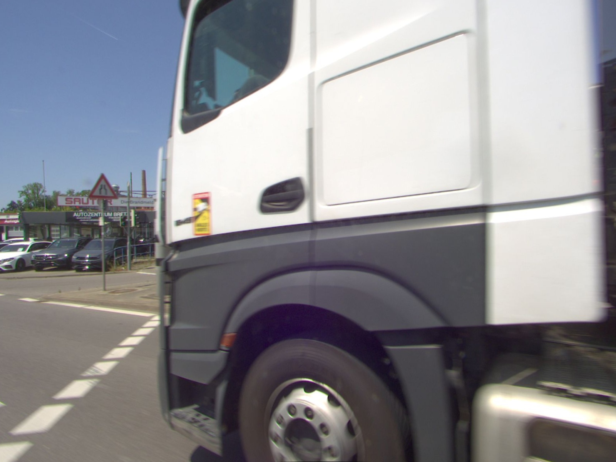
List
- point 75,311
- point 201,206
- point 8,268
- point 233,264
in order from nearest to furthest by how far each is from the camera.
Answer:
1. point 233,264
2. point 201,206
3. point 75,311
4. point 8,268

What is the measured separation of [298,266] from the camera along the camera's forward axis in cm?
189

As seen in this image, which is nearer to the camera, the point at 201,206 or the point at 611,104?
the point at 611,104

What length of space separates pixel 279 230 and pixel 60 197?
102 feet

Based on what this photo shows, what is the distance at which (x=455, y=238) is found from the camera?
4.68 ft

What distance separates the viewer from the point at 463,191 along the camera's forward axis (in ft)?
4.89

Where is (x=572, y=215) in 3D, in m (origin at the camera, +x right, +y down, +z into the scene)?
(0.92, -0.05, 1.29)

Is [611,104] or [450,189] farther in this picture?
[450,189]

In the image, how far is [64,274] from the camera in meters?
19.2

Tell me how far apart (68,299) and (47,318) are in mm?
2943

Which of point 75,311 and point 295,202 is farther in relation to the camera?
point 75,311

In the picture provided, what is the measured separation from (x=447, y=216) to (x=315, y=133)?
2.48 feet

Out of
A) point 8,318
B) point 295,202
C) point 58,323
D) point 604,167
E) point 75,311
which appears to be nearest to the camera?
point 604,167

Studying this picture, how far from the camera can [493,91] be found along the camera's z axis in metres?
1.32

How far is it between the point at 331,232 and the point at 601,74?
1.15m

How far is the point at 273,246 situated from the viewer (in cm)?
203

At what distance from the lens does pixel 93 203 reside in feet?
92.7

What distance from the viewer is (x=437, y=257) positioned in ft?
4.77

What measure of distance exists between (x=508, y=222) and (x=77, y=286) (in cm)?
1549

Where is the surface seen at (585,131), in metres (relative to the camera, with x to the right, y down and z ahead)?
(0.95, -0.33, 1.27)

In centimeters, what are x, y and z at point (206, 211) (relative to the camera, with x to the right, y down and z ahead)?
(-66, -12, 249)

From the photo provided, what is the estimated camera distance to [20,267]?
2084 centimetres

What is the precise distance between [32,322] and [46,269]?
51.1 feet
